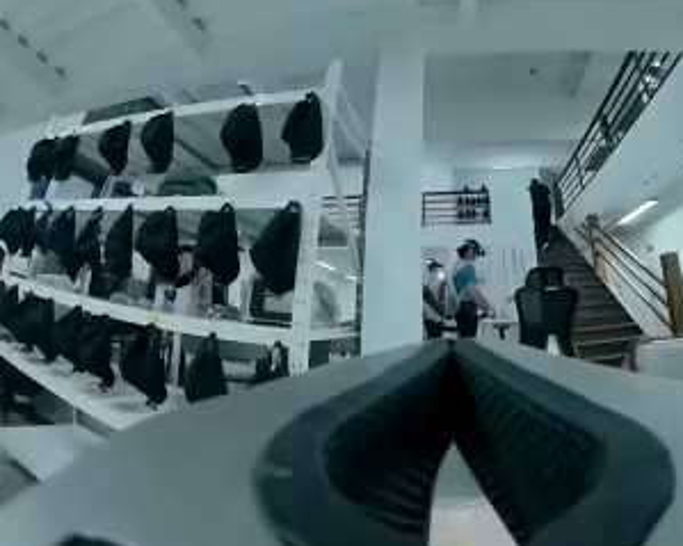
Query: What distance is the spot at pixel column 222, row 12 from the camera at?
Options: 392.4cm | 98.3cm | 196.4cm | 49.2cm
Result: 196.4cm
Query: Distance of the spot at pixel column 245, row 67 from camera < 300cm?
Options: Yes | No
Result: Yes
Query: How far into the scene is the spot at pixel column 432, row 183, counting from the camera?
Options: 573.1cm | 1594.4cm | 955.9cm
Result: 573.1cm
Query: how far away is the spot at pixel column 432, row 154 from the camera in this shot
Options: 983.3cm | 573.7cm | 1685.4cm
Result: 573.7cm
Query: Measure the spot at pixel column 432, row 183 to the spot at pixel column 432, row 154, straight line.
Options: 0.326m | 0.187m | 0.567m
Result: 0.567m
